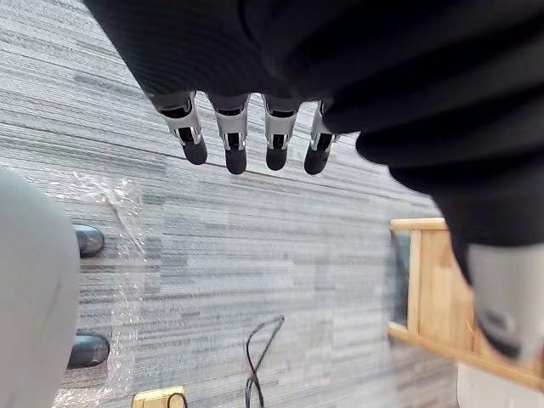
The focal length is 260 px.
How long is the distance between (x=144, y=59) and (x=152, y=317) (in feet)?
1.984

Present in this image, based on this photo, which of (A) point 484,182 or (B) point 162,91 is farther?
(B) point 162,91

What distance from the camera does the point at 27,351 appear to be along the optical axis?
183mm

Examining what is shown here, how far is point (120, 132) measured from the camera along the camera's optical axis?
0.539m

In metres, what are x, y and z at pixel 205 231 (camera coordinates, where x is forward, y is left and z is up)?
(0.624, 0.178, -0.044)

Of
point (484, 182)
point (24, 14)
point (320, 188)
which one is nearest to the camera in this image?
point (484, 182)

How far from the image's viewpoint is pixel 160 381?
56.0cm

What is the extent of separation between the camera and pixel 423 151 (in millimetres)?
58

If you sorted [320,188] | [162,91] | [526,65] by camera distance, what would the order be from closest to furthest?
[526,65] < [162,91] < [320,188]

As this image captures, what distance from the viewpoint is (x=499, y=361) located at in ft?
2.207

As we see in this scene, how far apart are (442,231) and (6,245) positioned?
96.8 cm

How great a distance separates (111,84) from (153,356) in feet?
1.917

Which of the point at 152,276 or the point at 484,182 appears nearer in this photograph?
the point at 484,182

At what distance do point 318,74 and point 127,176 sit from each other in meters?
0.587

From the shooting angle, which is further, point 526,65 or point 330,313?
point 330,313

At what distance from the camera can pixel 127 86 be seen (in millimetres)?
550

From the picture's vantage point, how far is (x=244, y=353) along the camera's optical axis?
2.199 feet

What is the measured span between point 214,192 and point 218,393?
49.2 centimetres

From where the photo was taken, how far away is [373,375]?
89.6 cm

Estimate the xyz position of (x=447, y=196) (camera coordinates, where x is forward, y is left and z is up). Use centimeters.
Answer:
(7.1, -4.7, 0.5)

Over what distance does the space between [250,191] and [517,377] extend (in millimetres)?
827

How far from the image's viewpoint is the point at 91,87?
51.9 cm

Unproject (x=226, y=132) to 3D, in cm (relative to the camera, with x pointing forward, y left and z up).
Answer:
(15.7, 3.2, 5.0)
